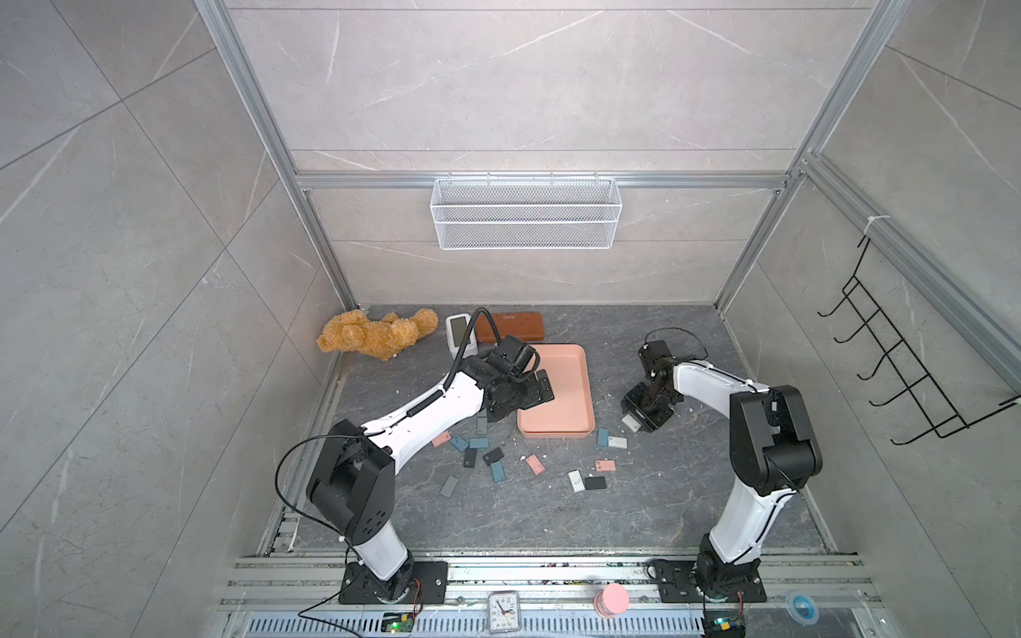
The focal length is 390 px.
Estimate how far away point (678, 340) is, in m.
1.15
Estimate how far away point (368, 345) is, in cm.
103.4
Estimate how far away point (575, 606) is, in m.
0.73
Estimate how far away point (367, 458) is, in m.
0.49
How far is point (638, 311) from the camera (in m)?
1.23
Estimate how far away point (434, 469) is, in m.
0.90
